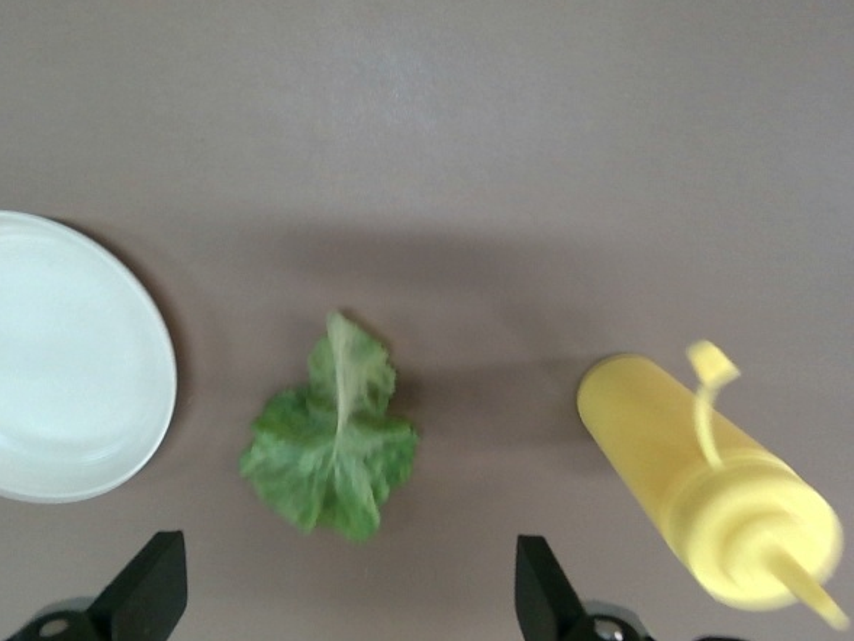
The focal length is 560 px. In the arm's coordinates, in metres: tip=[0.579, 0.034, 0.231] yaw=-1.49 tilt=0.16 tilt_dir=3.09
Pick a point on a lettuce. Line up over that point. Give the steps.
Lettuce: pixel (326, 457)
Where the gripper would land: (380, 349)
Gap right in the image ≈ -0.038 m
Gap up in the image ≈ -0.078 m
Image right, in the arm's axes = (cos(yaw), sin(yaw)) = (cos(-1.49), sin(-1.49)) = (0.081, -0.997)
Image up, in the arm's axes = (-sin(yaw), cos(yaw)) = (0.997, 0.081)
Move = gap right × image right + gap up × image up = -0.038 × (0.081, -0.997) + (-0.078) × (0.997, 0.081) = (-0.081, 0.032) m
Target = tip + move = (0.579, 0.034) + (-0.081, 0.032) = (0.498, 0.066) m
Length of the move = √((-0.081)² + 0.032²) = 0.087 m
Lined up to begin with (within 0.02 m)? 0.087 ≥ 0.02, so no
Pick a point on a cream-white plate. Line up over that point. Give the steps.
Cream-white plate: pixel (52, 371)
Where the gripper would land: (380, 349)
Gap right in the image ≈ -0.228 m
Gap up in the image ≈ -0.021 m
Image right, in the arm's axes = (cos(yaw), sin(yaw)) = (cos(-1.49), sin(-1.49)) = (0.081, -0.997)
Image up, in the arm's axes = (-sin(yaw), cos(yaw)) = (0.997, 0.081)
Move = gap right × image right + gap up × image up = -0.228 × (0.081, -0.997) + (-0.021) × (0.997, 0.081) = (-0.039, 0.226) m
Target = tip + move = (0.579, 0.034) + (-0.039, 0.226) = (0.540, 0.260) m
Length of the move = √((-0.039)² + 0.226²) = 0.229 m
Lined up to begin with (within 0.02 m)? 0.229 ≥ 0.02, so no
